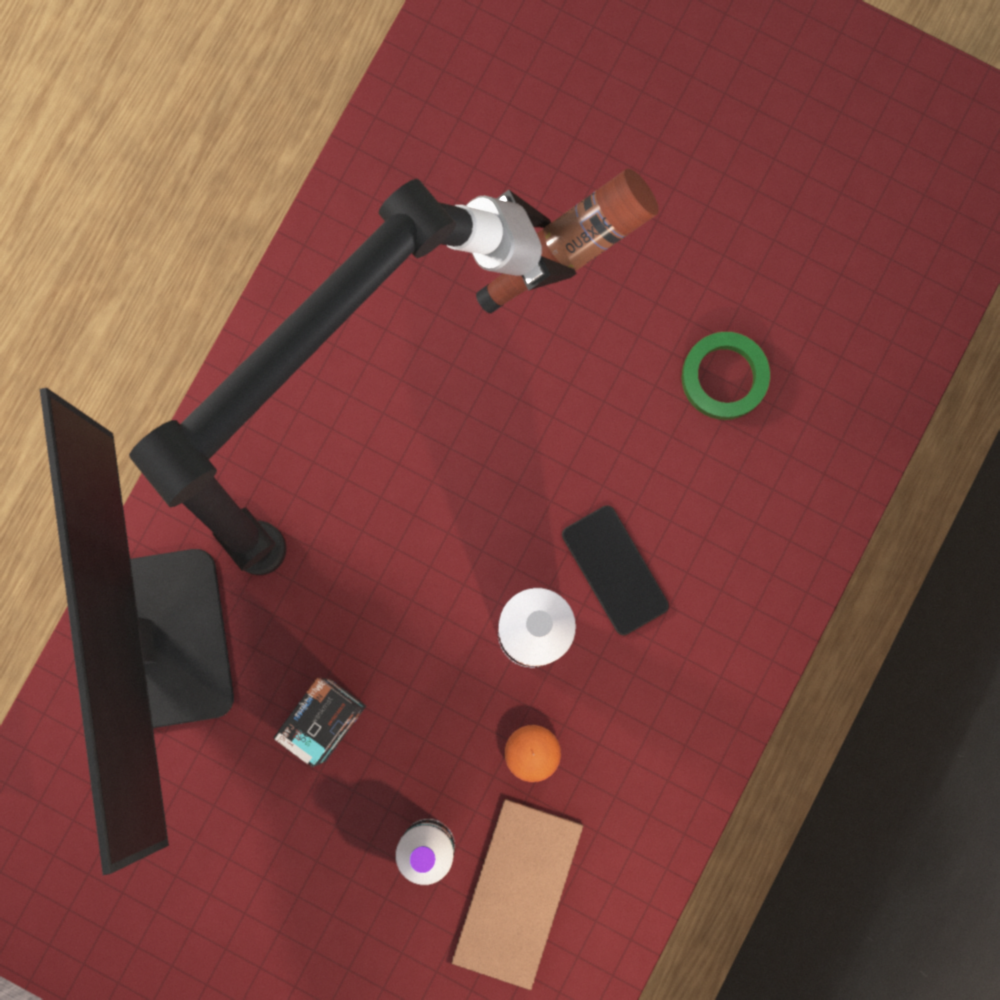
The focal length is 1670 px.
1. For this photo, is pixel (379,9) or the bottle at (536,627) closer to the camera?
the bottle at (536,627)
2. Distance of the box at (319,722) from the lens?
1.98 m
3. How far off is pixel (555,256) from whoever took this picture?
1.85 m
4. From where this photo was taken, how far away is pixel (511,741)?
2.09 m
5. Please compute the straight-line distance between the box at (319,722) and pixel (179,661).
0.26 m
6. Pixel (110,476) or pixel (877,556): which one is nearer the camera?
pixel (110,476)
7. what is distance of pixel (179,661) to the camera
2.14 m
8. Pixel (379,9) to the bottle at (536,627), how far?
1.69 m
